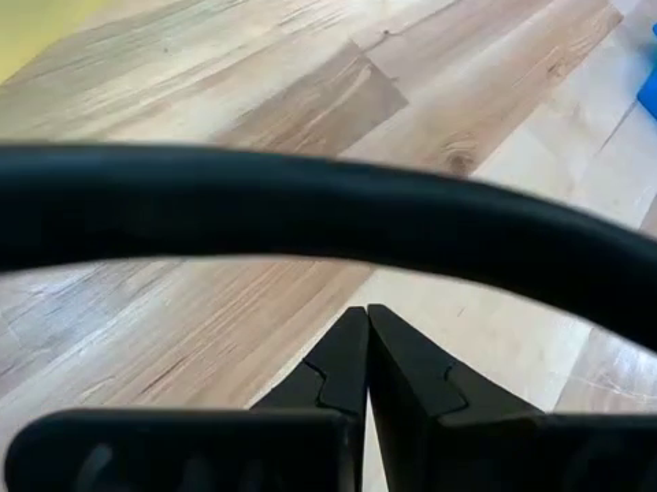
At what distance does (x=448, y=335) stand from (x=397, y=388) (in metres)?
0.104

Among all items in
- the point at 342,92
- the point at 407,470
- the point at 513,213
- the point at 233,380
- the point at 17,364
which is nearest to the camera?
the point at 513,213

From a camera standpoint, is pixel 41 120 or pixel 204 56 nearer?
pixel 41 120

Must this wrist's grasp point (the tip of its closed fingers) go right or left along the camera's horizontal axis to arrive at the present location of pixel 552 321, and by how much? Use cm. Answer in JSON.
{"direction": "right", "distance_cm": 9.1}

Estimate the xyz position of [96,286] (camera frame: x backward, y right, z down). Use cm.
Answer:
(-12.5, -6.6, 1.1)

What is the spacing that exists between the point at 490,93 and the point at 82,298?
0.221 metres

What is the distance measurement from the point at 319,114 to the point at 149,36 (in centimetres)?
6.9

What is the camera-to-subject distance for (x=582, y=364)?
0.197 meters

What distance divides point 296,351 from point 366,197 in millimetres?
104

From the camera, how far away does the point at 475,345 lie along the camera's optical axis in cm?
17.5

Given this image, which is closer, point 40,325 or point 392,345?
point 392,345

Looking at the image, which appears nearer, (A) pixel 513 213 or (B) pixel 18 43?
(A) pixel 513 213

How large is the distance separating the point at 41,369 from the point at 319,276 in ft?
0.282

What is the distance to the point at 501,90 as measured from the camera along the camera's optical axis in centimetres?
24.9

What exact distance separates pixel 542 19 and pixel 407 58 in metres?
0.146

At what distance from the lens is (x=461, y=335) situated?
17.4 cm

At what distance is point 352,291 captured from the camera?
0.525 ft

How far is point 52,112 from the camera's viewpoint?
13.7 centimetres

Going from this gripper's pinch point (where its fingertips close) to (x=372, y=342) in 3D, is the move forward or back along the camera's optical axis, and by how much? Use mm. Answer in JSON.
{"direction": "back", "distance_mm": 23}

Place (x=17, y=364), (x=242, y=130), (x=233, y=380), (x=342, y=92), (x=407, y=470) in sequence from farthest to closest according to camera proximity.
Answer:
1. (x=342, y=92)
2. (x=242, y=130)
3. (x=233, y=380)
4. (x=17, y=364)
5. (x=407, y=470)

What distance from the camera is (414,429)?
6.6 centimetres

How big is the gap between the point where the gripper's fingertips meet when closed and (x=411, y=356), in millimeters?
33

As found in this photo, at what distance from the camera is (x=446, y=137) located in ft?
0.702

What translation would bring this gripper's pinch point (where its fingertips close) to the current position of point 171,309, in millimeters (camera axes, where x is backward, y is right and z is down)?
(-22, -57, -1)

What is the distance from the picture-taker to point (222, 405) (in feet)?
0.418

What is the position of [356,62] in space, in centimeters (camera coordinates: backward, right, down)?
(-20.5, 1.3, -8.5)

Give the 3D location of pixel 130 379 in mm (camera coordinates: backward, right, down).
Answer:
(-120, -54, 36)
